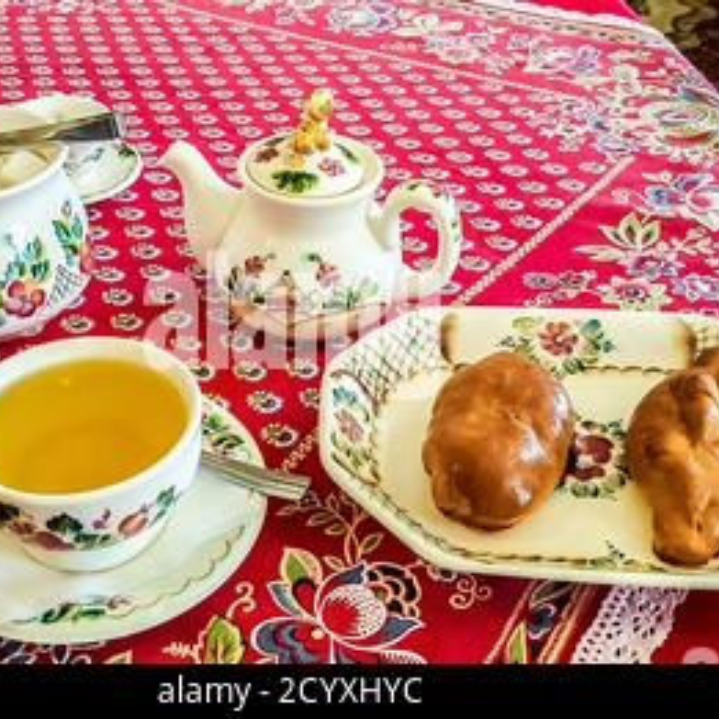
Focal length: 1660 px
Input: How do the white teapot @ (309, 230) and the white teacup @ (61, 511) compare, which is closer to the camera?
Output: The white teacup.
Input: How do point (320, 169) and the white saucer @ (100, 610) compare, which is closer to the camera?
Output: The white saucer @ (100, 610).
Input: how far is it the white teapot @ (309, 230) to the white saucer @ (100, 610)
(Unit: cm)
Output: 23.7 centimeters.
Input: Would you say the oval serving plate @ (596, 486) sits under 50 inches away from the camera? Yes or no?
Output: Yes.
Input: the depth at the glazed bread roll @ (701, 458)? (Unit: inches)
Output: 28.5 inches.
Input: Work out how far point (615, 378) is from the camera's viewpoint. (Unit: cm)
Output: 82.6 centimeters.
